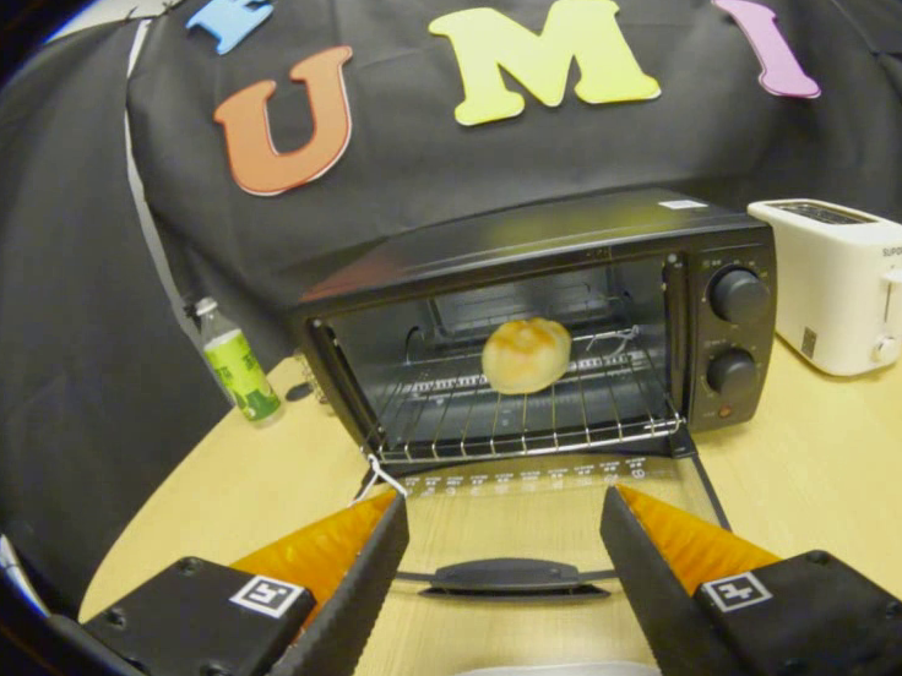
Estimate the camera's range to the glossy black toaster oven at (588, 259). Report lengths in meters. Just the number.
0.216
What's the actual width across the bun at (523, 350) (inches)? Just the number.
2.4
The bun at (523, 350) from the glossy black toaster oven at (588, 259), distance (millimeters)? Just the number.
92
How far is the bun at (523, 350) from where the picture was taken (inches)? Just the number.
11.0
